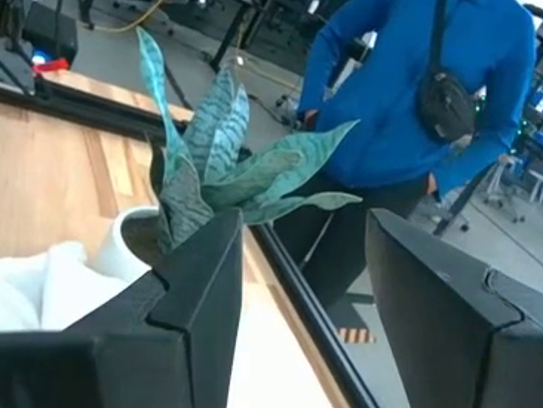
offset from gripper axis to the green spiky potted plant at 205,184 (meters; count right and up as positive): -0.058, -0.091
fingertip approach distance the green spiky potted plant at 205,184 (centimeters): 21.7
